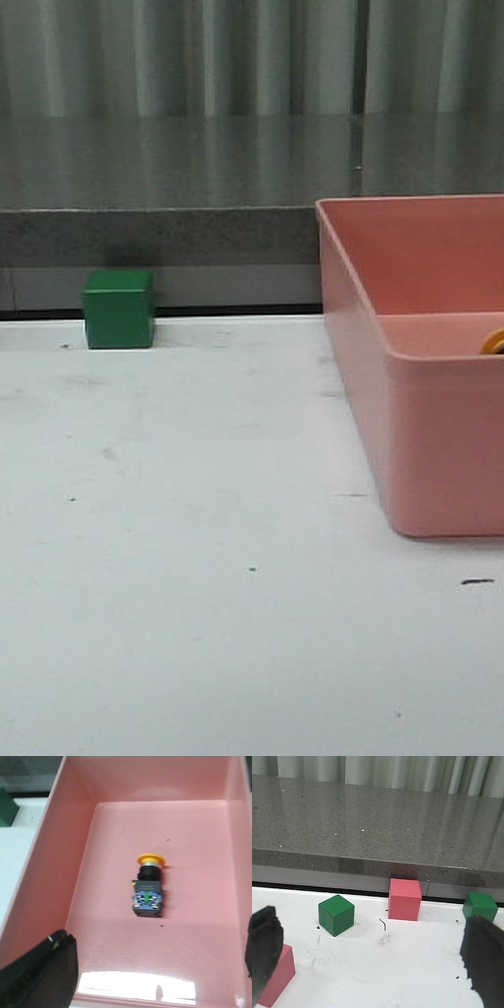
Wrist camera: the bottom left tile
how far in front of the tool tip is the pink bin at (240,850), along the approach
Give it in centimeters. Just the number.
20.9
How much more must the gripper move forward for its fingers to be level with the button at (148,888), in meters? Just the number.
0.196
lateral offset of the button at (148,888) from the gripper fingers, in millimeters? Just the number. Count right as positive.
-12
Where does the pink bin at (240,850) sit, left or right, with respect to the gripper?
right
